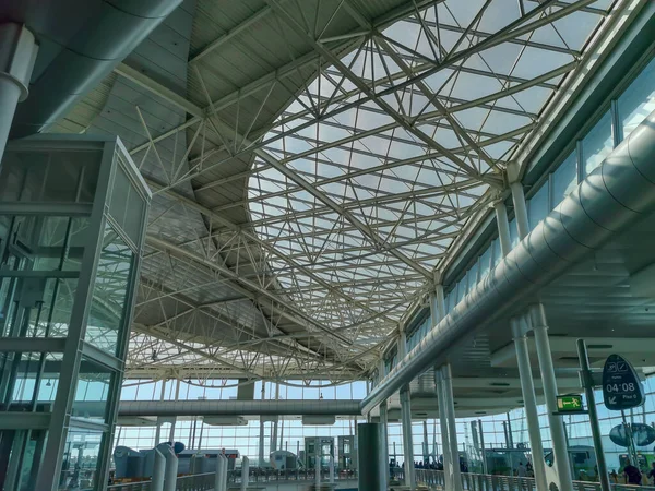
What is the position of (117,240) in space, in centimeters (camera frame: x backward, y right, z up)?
(-1045, -436, 10)

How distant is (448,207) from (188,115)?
37.7 feet

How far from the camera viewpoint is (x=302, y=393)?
6531 cm

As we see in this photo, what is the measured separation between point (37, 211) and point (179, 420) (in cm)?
6235

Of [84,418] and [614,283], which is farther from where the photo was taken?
[614,283]

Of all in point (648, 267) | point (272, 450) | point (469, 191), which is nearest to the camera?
point (648, 267)

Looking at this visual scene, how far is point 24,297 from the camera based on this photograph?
364 inches

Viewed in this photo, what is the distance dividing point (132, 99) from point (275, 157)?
6.11 metres

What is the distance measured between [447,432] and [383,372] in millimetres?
22828

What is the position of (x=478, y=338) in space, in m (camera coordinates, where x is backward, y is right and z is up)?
(-19.42, 5.83, -3.60)

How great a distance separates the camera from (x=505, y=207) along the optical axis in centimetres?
1692

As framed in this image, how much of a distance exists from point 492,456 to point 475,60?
96.1ft

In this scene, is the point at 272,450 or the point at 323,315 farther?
the point at 272,450

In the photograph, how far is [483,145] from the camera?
16.6 meters

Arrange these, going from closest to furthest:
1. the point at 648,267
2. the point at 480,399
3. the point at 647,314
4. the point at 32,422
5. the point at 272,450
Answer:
the point at 32,422, the point at 648,267, the point at 647,314, the point at 480,399, the point at 272,450

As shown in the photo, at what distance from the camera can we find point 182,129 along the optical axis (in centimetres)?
1852

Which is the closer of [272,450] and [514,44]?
[514,44]

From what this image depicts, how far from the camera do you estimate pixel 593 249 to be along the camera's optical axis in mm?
10016

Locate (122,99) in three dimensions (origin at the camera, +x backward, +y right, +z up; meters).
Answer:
(-16.94, -6.88, 4.90)

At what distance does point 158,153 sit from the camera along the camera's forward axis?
20281 millimetres

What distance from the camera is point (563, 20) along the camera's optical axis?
12.4 m

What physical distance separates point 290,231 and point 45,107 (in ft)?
61.3

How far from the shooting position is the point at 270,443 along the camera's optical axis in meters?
62.4
